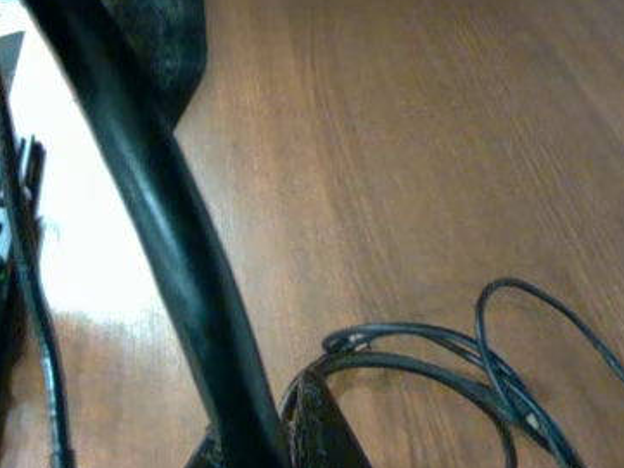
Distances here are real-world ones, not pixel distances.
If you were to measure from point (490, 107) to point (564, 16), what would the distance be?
17.3cm

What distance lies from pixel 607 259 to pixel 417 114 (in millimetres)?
230

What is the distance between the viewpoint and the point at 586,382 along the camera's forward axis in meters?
0.422

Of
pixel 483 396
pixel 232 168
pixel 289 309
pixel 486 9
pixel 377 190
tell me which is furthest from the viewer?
pixel 486 9

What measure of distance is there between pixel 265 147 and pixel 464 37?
0.271 m

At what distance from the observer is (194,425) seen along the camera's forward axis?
1.450 ft

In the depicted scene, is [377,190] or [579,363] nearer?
[579,363]

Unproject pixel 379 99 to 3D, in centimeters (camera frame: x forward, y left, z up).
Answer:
(61.3, -7.3, 14.8)

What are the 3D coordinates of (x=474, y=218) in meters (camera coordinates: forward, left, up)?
(0.513, -0.146, 0.015)

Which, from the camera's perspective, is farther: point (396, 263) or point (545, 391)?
point (396, 263)

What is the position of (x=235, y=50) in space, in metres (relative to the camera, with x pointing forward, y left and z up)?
(0.696, 0.097, 0.232)

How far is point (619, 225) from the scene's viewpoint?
1.604ft

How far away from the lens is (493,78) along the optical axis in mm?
608

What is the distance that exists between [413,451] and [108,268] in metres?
0.322

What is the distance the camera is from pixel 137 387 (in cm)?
46.6

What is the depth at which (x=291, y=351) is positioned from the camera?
0.465m

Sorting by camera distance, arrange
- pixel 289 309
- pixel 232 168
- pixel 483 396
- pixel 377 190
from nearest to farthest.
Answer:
pixel 483 396 < pixel 289 309 < pixel 377 190 < pixel 232 168

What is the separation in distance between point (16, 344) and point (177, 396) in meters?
0.170

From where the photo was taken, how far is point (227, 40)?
0.711 meters

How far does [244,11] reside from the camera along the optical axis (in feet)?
2.435

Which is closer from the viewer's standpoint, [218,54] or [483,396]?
[483,396]

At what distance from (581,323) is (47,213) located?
1.707 ft

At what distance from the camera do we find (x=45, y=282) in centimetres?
54.1
